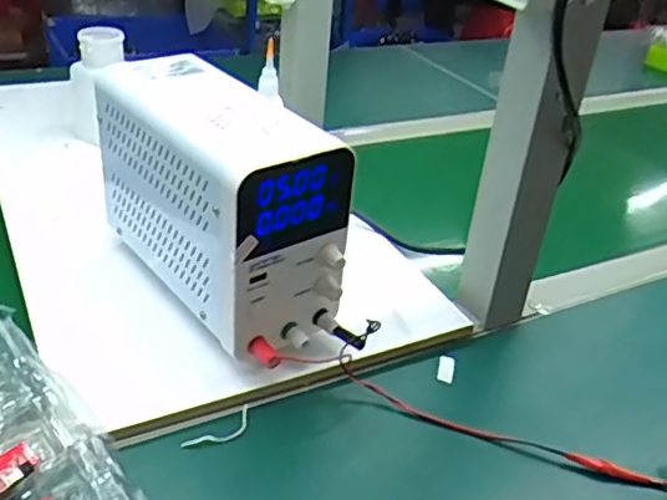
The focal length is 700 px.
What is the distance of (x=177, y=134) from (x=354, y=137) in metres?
0.501

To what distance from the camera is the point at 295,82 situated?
0.778m

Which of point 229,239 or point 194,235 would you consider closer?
point 229,239

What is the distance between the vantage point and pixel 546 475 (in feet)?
1.405

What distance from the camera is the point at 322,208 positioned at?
440 mm

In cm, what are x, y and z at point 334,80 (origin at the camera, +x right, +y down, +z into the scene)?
(0.1, -40.5, 166.4)

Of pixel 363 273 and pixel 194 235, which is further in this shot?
pixel 363 273

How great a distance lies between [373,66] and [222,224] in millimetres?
1158

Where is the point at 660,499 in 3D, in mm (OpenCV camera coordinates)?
(197, 150, 419)

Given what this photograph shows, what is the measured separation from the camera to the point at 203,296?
467 millimetres

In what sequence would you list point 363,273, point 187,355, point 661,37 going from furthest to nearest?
point 661,37, point 363,273, point 187,355

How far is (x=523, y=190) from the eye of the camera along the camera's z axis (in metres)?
0.491

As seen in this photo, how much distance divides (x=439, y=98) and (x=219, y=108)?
840 millimetres

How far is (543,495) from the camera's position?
418mm

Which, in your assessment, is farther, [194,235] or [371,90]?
[371,90]

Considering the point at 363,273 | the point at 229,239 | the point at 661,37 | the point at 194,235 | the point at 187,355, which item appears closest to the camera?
the point at 229,239

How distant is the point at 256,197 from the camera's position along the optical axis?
403 millimetres

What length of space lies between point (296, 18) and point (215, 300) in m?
0.405

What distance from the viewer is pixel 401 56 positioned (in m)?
1.374

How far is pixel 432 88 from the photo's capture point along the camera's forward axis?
1263 mm

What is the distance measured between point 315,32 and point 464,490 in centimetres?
51.2

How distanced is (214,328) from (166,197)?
0.094 meters

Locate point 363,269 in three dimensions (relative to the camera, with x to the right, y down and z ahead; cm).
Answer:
(2.7, 1.7, 62.2)
